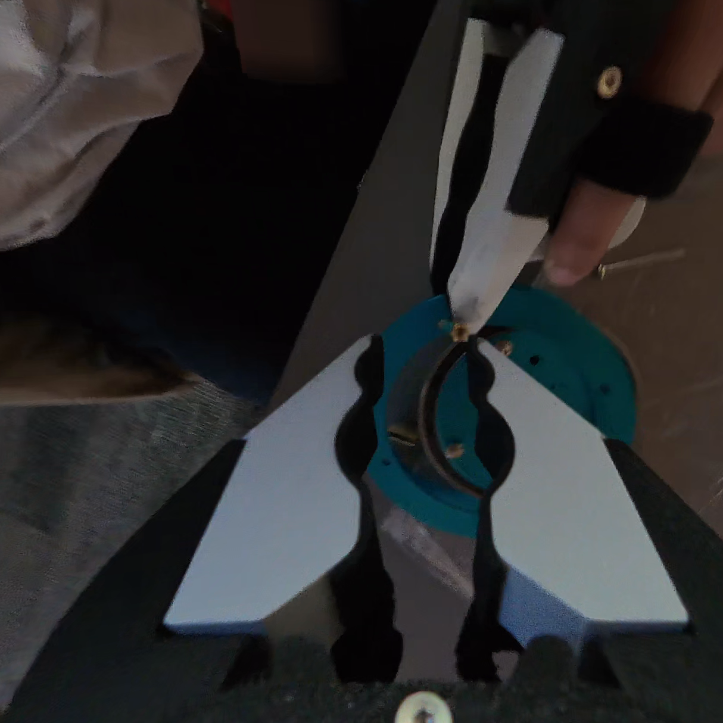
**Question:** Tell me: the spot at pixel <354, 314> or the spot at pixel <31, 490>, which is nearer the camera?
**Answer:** The spot at pixel <354, 314> sits closer.

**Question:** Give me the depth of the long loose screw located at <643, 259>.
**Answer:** The long loose screw located at <643, 259> sits about 7.8 inches away.

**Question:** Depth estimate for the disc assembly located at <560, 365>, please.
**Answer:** 7.1 inches.

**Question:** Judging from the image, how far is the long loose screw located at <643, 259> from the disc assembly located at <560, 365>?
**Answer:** I'd say 2.6 inches.

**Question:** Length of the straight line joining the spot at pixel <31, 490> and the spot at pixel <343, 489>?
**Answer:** Estimated: 56.7 inches.

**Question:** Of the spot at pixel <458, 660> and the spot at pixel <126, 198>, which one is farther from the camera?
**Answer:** I think the spot at pixel <126, 198>.

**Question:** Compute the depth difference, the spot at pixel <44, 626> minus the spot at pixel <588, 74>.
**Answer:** The spot at pixel <44, 626> is 49.4 inches farther back.

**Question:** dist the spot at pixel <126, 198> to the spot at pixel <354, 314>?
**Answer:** 9.7 inches

